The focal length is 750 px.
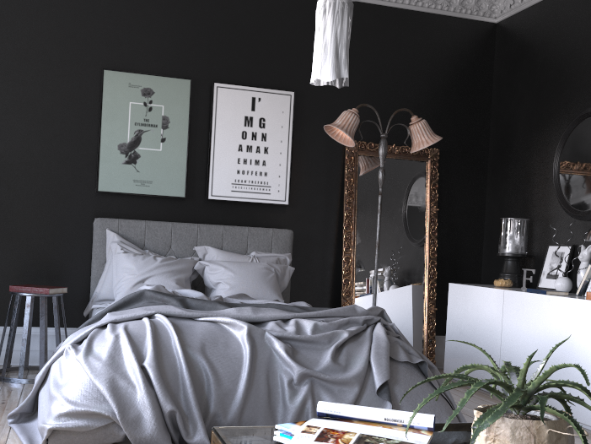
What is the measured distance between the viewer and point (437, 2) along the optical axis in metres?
7.50

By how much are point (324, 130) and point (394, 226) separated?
3.78 feet

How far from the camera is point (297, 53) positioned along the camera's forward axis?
7.12 m

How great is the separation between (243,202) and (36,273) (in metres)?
1.92

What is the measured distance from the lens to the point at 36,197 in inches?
253

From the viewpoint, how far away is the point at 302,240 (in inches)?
280

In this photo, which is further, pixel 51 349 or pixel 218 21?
pixel 218 21

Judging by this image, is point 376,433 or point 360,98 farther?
point 360,98

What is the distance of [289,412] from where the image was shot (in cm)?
403

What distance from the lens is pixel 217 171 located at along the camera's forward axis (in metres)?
6.83

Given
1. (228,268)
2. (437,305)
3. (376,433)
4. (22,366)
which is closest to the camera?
(376,433)

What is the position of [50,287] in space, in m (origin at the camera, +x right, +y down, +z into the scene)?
(-1.93, 0.51, 5.84)

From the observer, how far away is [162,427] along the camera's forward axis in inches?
145

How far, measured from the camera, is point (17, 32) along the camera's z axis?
641 cm

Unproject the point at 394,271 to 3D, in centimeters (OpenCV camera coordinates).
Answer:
(96, 48, 723)

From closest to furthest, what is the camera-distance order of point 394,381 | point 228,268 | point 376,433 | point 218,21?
1. point 376,433
2. point 394,381
3. point 228,268
4. point 218,21

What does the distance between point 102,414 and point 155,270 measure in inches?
93.7

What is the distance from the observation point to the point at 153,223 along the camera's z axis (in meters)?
6.56

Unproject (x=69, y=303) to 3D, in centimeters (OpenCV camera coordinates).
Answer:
(-197, 71, 648)

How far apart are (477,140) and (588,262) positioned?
2332mm

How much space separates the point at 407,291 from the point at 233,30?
295cm

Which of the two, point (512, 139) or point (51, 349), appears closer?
point (51, 349)

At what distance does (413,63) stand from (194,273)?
3048 mm
